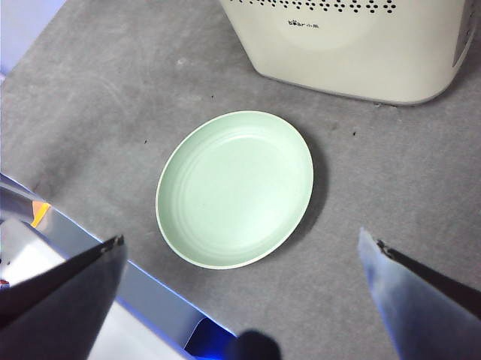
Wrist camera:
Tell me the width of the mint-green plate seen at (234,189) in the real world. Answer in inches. It measures about 7.7 in.
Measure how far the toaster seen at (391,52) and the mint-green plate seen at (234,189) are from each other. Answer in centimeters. I get 21.7 cm.
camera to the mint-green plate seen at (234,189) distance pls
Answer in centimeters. It's 40.7 cm away.
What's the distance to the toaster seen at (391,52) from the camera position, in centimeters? Approximately 30.3 cm.
